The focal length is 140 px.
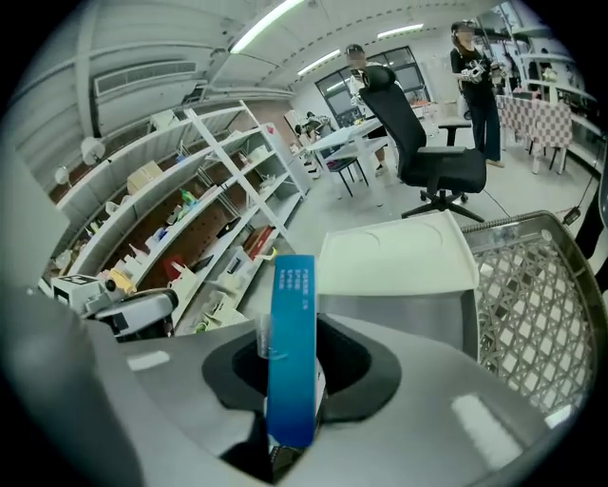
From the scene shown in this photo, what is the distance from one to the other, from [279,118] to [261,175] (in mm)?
2543

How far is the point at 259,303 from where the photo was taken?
1.35 meters

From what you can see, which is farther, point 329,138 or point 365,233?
point 329,138

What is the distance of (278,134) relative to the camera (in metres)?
2.25

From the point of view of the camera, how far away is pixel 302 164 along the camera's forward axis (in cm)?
288.4

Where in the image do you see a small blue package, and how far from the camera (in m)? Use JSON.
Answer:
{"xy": [292, 351], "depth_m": 0.071}

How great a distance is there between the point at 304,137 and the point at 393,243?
192.11 inches

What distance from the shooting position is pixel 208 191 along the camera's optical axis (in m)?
1.20

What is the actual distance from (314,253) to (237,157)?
213.0 centimetres

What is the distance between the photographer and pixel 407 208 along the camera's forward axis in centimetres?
116.9

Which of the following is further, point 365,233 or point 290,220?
point 290,220

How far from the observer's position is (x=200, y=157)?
1161mm

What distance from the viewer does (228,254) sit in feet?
4.54

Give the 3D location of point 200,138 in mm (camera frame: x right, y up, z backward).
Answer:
(-1543, 1553, -1557)

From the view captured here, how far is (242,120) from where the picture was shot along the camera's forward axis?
1864 millimetres

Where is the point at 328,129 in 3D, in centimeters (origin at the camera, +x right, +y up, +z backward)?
(49.2, 235.9, -250.4)

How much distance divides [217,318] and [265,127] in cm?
272.5

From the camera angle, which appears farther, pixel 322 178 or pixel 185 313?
pixel 322 178
